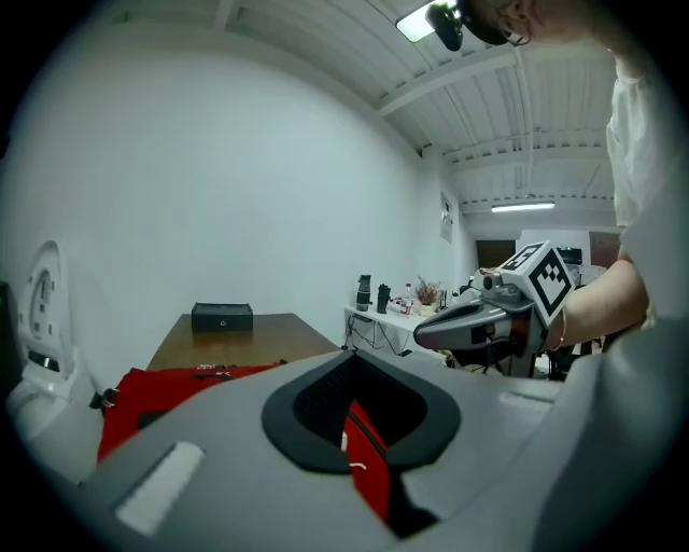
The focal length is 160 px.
Taking the point at column 343, row 323 as the reference, the point at column 409, row 141 is farther away by 21 in.
The camera sees the point at column 226, row 224 at a depth of 26 in.
The image puts the point at column 377, row 283 at a depth of 54 in.
